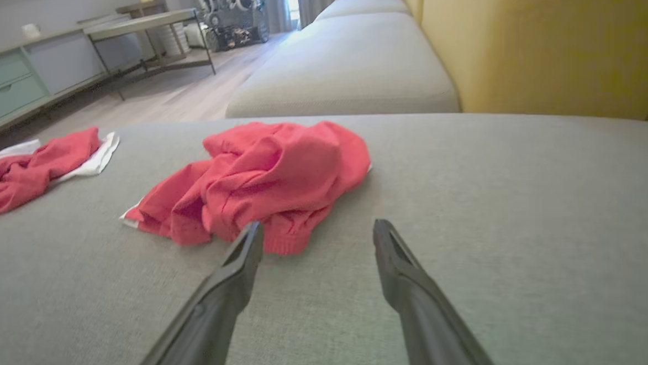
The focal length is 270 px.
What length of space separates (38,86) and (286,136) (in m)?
2.458

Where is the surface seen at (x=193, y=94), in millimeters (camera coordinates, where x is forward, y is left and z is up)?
(1913, 910, 609)

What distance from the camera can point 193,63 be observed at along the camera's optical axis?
2319 millimetres

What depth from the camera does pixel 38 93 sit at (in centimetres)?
169.9

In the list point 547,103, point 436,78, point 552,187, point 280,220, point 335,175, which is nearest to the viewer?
point 280,220

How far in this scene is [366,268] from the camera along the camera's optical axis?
207 millimetres

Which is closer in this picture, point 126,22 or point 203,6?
point 126,22

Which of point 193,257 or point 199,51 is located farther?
point 199,51

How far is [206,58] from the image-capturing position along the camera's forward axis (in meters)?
2.870

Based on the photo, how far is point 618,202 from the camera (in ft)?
0.774

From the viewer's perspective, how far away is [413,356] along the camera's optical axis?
0.221 ft

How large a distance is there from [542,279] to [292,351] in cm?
18.0

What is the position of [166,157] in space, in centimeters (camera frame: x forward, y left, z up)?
(38.4, 22.5, 3.5)

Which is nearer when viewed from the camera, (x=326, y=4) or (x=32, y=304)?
(x=32, y=304)

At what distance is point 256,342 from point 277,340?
1.5cm

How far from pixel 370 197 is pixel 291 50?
0.822m

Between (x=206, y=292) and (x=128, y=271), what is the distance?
22.1cm

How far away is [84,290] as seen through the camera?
22.1cm

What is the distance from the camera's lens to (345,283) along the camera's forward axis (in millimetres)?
199

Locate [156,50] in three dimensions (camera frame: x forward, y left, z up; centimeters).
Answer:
(264.0, 161.6, 127.2)

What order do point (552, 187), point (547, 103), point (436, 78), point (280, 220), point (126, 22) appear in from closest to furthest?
point (280, 220)
point (552, 187)
point (547, 103)
point (436, 78)
point (126, 22)

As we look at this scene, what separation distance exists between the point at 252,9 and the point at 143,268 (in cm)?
351.3

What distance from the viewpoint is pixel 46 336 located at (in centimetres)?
19.5
